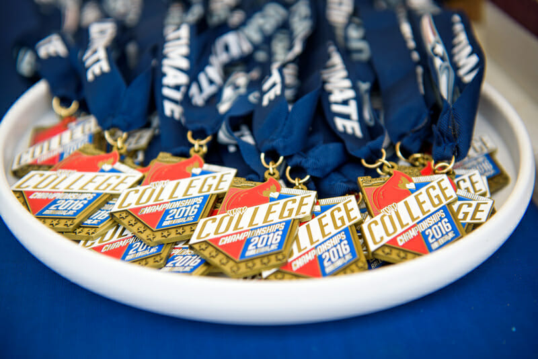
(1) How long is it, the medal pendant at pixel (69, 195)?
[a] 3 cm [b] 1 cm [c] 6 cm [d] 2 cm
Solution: c
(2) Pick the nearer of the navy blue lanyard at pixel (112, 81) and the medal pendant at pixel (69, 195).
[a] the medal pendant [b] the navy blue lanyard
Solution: a
